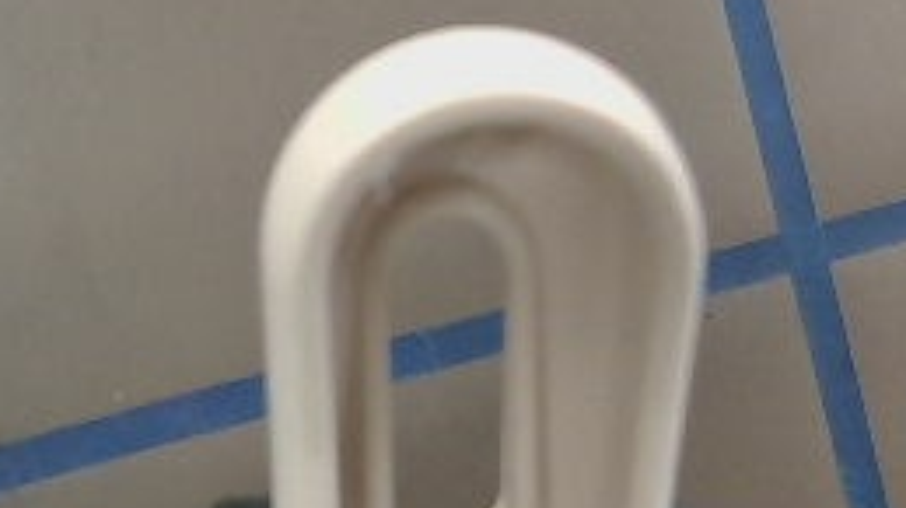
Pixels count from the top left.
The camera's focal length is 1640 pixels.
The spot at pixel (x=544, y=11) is 0.0 inches above the work surface.
